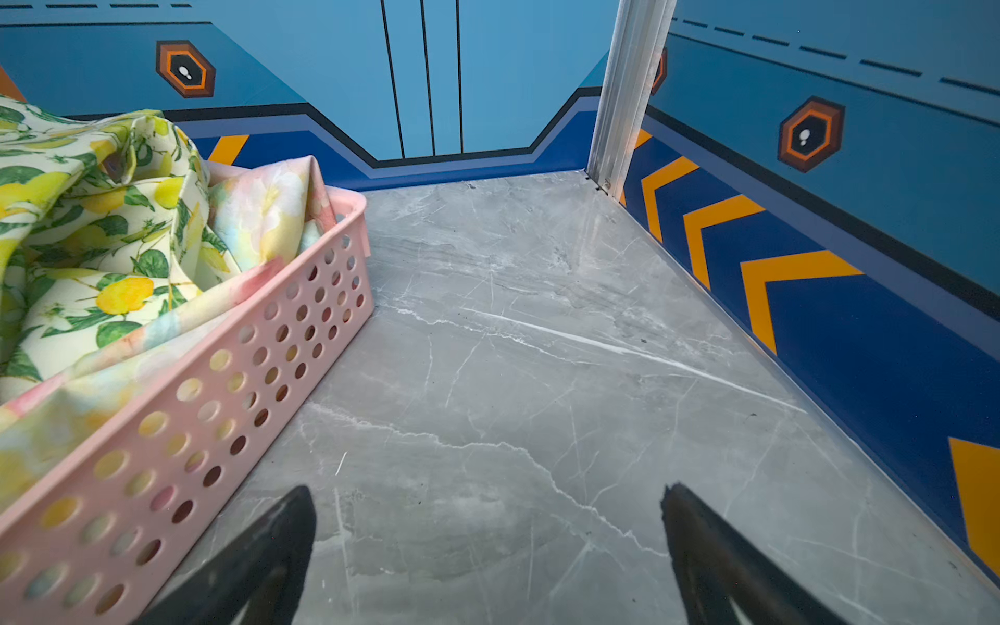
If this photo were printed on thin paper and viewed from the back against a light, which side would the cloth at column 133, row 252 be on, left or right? right
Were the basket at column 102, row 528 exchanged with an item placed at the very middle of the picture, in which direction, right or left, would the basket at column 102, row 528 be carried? right
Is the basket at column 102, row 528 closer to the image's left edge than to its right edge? yes
